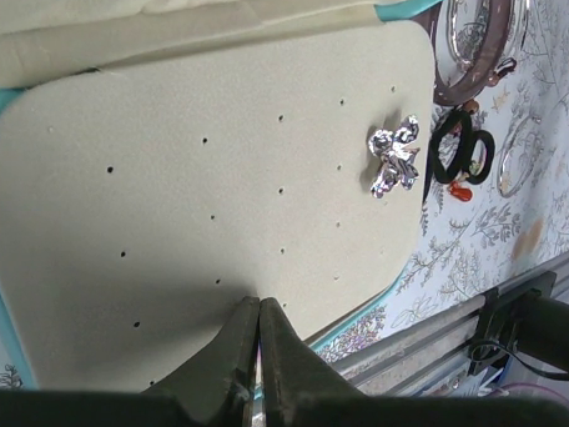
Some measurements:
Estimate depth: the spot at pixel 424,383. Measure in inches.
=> About 15.0 inches
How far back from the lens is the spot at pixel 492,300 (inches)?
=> About 17.2 inches
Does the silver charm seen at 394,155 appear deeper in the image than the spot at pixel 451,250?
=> No
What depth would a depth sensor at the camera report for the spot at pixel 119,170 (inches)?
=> About 4.1 inches
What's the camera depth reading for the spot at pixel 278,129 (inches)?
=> About 5.3 inches
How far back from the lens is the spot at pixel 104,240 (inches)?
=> About 4.1 inches
